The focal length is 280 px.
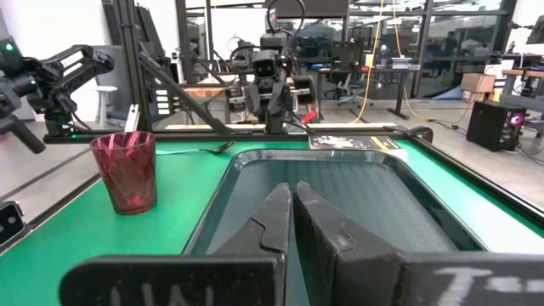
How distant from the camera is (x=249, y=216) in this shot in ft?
1.318

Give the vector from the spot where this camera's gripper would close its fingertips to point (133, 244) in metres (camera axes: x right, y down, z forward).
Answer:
(-0.183, 0.099, 0.237)

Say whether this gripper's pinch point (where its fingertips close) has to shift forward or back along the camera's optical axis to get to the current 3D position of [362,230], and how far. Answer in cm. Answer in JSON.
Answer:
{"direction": "back", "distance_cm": 4.1}

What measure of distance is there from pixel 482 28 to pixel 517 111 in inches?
89.50

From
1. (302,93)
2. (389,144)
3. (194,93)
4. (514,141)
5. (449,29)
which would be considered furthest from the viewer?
(449,29)

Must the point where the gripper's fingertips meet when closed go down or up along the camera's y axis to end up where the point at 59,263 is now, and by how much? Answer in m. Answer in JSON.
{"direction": "down", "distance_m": 0.112}

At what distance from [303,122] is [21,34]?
3.619m

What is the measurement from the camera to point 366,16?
13.273ft

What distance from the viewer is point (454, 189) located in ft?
1.527

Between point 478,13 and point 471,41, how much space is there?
0.392 metres

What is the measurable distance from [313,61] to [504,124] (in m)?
2.434

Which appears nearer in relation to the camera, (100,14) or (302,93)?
(302,93)

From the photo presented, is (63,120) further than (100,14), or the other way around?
(100,14)

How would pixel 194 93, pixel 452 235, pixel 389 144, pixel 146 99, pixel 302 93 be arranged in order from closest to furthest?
1. pixel 452 235
2. pixel 302 93
3. pixel 389 144
4. pixel 146 99
5. pixel 194 93

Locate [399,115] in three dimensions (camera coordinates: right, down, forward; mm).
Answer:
(1852, -513, 3975)

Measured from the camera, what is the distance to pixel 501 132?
2.728m

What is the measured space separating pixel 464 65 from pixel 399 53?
121.5 cm

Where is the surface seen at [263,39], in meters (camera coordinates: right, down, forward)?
(-0.013, -0.221, 0.550)

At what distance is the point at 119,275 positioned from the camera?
0.116 ft

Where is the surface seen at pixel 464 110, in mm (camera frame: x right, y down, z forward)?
(2962, -622, 4190)

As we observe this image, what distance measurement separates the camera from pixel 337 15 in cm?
402.2

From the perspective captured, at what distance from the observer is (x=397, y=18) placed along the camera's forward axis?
159.68 inches

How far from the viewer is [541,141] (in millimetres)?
2856

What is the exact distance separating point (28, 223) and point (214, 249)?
0.908ft

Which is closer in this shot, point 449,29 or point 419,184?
point 419,184

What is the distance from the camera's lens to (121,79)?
227.4 cm

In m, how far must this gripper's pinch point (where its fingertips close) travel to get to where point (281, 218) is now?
0.035
